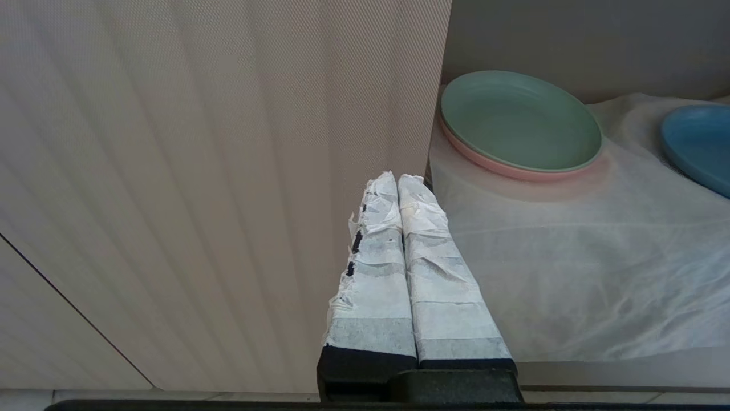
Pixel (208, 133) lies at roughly 253mm from the camera.
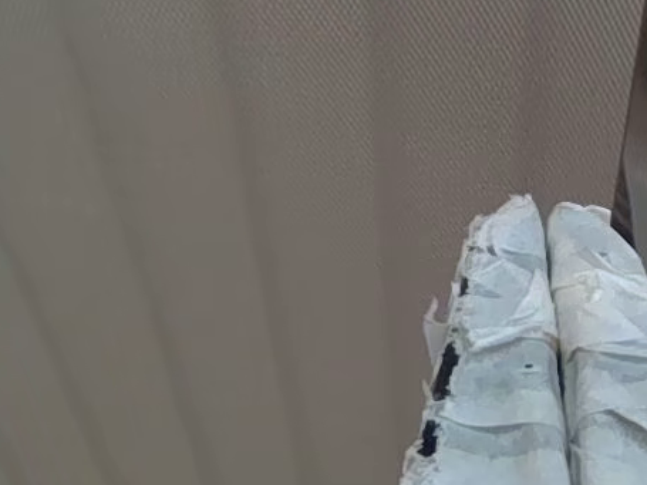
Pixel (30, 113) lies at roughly 272mm from the camera.
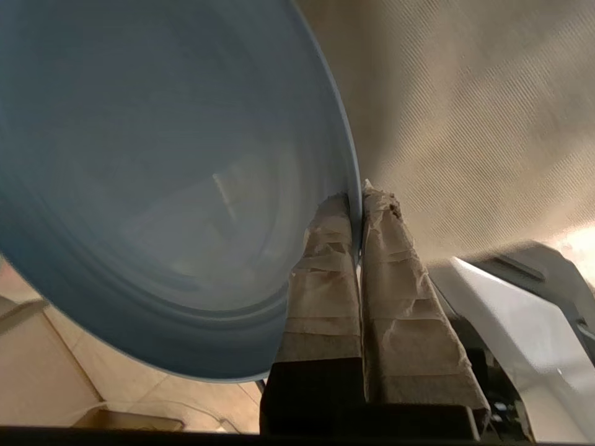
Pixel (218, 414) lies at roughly 1382mm from the camera.
